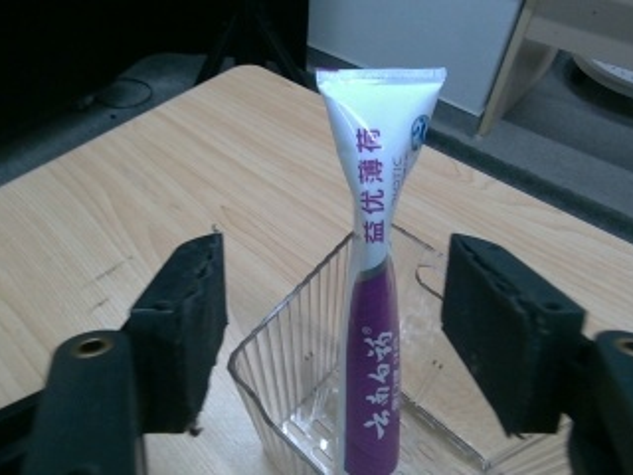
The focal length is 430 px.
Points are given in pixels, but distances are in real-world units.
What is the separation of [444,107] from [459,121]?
0.07m

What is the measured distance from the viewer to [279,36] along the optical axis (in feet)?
4.47

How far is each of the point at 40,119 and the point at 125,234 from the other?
1311 mm

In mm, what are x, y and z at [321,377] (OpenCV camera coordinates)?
(3, 81, 249)

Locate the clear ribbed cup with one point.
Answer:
[297,379]

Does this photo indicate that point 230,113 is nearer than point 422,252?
No

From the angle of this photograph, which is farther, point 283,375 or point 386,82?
point 283,375

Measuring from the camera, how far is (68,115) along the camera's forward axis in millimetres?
1485

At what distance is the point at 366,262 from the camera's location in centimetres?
15.1

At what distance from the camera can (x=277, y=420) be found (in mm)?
229

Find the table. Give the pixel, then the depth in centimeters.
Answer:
[82,226], 33.3 centimeters

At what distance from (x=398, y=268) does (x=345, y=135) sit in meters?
0.07

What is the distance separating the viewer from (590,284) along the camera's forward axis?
0.31m

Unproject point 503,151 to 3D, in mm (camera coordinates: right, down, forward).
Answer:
(584, -270, 1366)

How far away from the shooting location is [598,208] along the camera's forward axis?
1.21m

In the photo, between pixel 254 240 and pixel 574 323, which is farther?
pixel 254 240

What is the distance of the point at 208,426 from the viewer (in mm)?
238

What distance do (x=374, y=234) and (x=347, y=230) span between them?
196 mm

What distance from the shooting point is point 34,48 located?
1.21 meters
